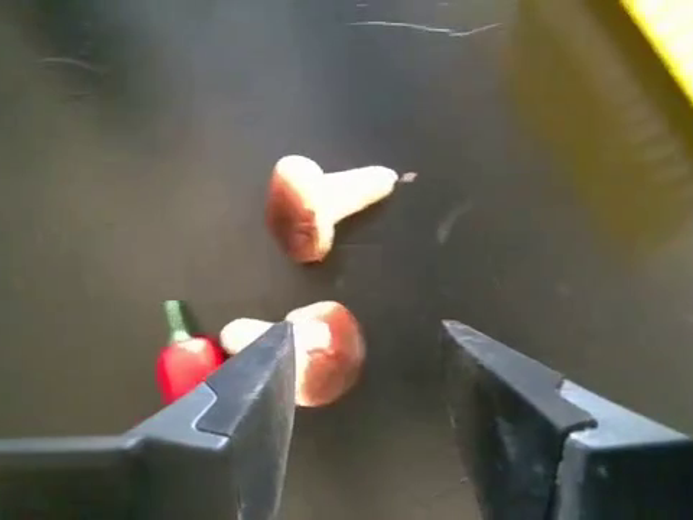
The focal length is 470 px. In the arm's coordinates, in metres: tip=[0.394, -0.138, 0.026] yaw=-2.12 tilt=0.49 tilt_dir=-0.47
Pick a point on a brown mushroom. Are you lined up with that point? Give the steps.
Brown mushroom: at (315, 351)
Where the gripper would land: (373, 337)
Gap right in the image: about -0.017 m
Gap up in the image: about -0.003 m
Image right, in the arm's axes = (cos(yaw), sin(yaw)) = (cos(-2.12), sin(-2.12)) = (-0.522, -0.853)
Image up, in the arm's axes = (-sin(yaw), cos(yaw)) = (0.853, -0.522)
Move = gap right * image right + gap up * image up = -0.017 * (-0.522, -0.853) + (-0.003) * (0.853, -0.522) = (0.006, 0.016) m
New position = tip + move = (0.394, -0.138) + (0.006, 0.016) = (0.400, -0.122) m
Length of the move = sqrt(0.006^2 + 0.016^2) = 0.017 m
Lined up (within 0.02 m)? 0.017 < 0.02, so yes
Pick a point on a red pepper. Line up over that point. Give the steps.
Red pepper: at (185, 360)
Where the gripper would land: (373, 337)
Gap right in the image: about -0.053 m
Gap up in the image: about -0.005 m
Image right, in the arm's axes = (cos(yaw), sin(yaw)) = (cos(-2.12), sin(-2.12)) = (-0.522, -0.853)
Image up, in the arm's axes = (-sin(yaw), cos(yaw)) = (0.853, -0.522)
Move = gap right * image right + gap up * image up = -0.053 * (-0.522, -0.853) + (-0.005) * (0.853, -0.522) = (0.023, 0.048) m
New position = tip + move = (0.394, -0.138) + (0.023, 0.048) = (0.417, -0.090) m
Length of the move = sqrt(0.023^2 + 0.048^2) = 0.053 m
Lined up before moving (within 0.02 m)? 0.053 >= 0.02, so no
